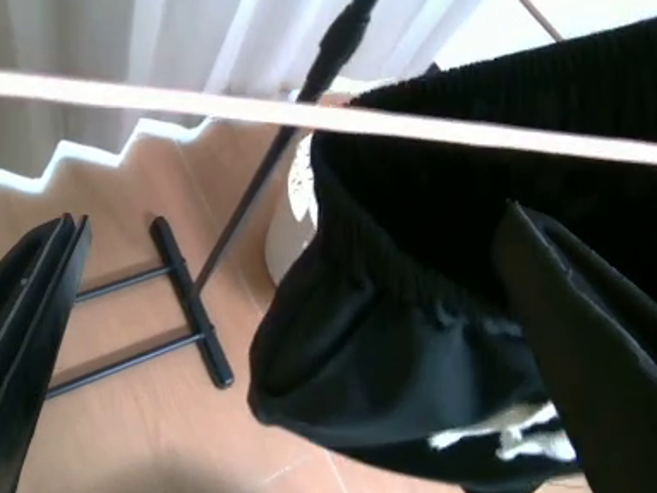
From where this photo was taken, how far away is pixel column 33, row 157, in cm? ~107.4 cm
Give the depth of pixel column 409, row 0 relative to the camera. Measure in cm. ~118.7 cm
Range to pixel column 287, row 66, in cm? ~120.6 cm
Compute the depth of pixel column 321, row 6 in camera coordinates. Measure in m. ~1.067 m
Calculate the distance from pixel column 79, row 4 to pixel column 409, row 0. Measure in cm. ~68.1 cm
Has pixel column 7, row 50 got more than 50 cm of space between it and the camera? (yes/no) Yes
